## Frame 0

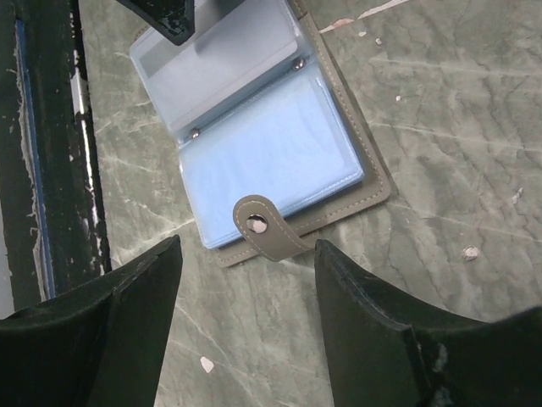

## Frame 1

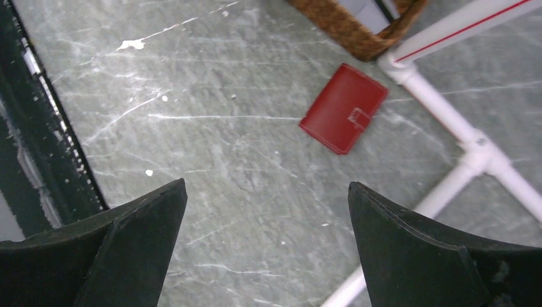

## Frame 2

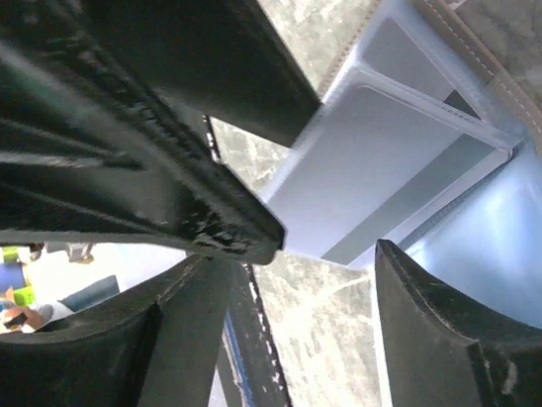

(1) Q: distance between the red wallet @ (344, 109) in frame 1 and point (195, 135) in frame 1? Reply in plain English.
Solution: The estimated distance from point (195, 135) in frame 1 to the red wallet @ (344, 109) in frame 1 is 208 millimetres.
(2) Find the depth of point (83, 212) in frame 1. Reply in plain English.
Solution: The z-distance from the camera to point (83, 212) in frame 1 is 392 millimetres.
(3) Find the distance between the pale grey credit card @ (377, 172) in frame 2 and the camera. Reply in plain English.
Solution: In camera coordinates, the pale grey credit card @ (377, 172) in frame 2 has a depth of 129 millimetres.
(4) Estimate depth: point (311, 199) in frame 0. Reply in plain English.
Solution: The depth of point (311, 199) in frame 0 is 172 millimetres.
